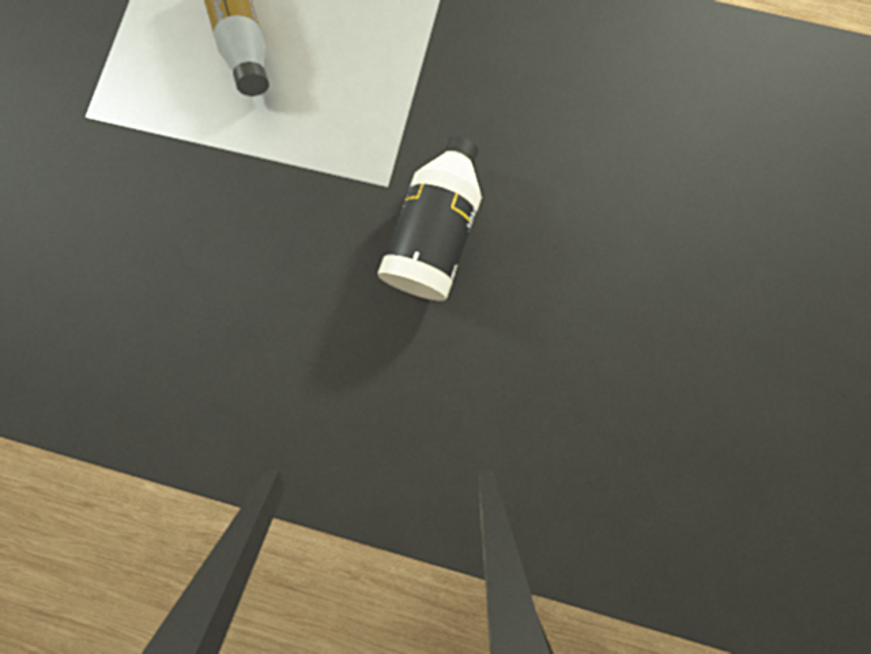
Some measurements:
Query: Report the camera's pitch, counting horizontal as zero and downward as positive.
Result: 82 deg
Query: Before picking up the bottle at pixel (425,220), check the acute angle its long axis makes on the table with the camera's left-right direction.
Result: 71 deg
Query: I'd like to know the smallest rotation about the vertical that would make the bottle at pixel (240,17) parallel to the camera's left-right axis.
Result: 72 deg
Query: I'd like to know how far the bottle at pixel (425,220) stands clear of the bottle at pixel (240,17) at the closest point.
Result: 7in
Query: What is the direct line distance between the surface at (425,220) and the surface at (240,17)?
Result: 10in
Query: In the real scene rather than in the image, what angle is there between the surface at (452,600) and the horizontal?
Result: 0 deg
